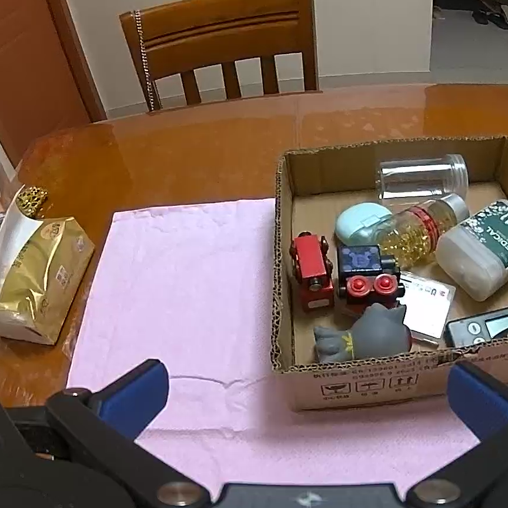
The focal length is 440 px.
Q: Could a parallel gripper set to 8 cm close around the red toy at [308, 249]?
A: yes
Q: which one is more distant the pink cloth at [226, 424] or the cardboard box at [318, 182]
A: The cardboard box is more distant.
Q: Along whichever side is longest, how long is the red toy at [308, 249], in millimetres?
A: 64 mm or so.
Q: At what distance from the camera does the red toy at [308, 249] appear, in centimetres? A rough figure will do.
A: Maybe 36 cm.
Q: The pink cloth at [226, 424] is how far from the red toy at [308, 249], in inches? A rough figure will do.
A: Estimated: 6 in.
